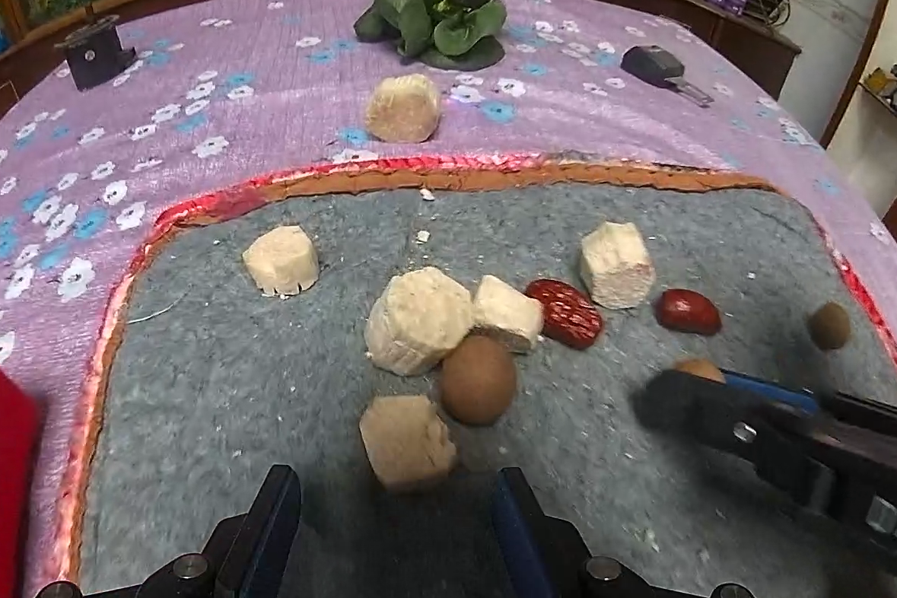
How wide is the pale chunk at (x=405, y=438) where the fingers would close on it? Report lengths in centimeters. 2.3
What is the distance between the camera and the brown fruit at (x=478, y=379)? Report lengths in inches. 5.1
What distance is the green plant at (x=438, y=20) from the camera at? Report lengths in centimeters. 28.5
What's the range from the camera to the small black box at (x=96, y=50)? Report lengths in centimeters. 30.1
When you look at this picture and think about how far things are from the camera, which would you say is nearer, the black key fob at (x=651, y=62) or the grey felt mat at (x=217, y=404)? grey felt mat
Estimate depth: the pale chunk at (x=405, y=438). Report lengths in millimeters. 123
